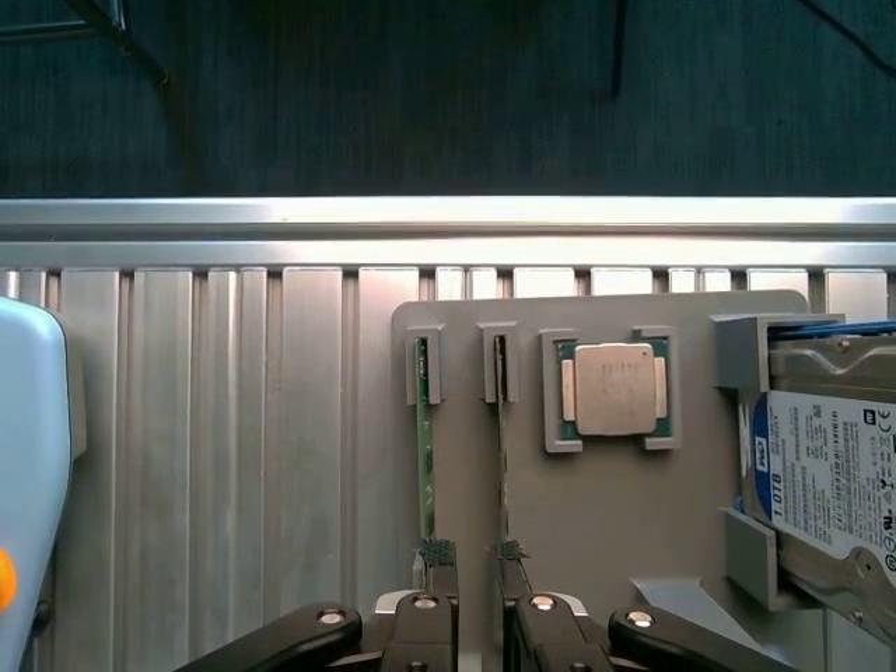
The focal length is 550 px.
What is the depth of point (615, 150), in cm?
115.1
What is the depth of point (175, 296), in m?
0.29
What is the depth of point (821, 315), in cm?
23.5
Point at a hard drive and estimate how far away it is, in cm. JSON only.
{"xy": [819, 433], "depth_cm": 20.5}
